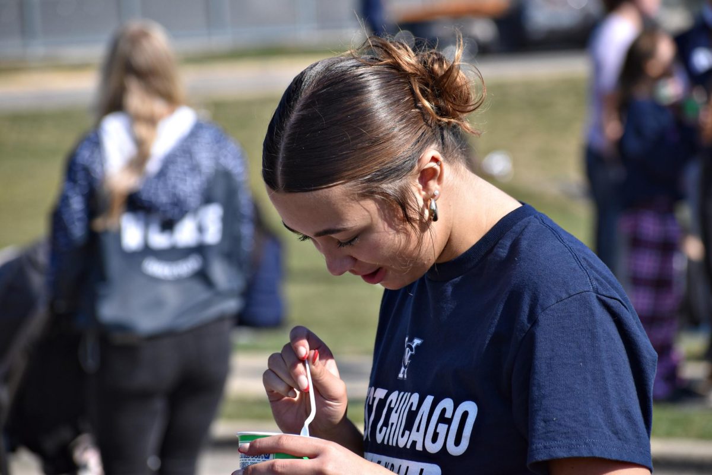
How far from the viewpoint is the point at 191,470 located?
12.1 feet

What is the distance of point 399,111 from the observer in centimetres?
155

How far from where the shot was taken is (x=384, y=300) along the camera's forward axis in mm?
1946

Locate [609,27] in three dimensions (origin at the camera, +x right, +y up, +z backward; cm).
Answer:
(162, 134, -580)

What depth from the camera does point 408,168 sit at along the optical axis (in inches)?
60.7

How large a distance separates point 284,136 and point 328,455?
0.55 metres

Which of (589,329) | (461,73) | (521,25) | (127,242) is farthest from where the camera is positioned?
(521,25)

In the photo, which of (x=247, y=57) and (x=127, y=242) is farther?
(x=247, y=57)

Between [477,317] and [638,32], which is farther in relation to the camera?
[638,32]

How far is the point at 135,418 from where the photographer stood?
341 cm

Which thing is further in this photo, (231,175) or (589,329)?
(231,175)

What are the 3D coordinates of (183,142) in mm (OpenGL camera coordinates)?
(-665, 366, -3492)

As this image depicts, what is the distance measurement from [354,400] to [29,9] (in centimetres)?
2256

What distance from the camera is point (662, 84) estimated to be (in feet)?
16.7

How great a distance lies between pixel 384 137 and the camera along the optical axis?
153 cm

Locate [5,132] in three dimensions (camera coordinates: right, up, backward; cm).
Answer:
(-688, 205, -1781)

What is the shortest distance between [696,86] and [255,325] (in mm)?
3310

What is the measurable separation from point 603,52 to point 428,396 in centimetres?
460

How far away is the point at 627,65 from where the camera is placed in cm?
522

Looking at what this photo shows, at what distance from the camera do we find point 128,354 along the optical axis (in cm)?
337

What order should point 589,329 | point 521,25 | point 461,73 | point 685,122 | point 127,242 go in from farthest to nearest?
point 521,25 > point 685,122 > point 127,242 > point 461,73 > point 589,329

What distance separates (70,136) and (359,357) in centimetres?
1285

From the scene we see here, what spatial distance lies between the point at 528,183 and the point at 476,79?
12775mm
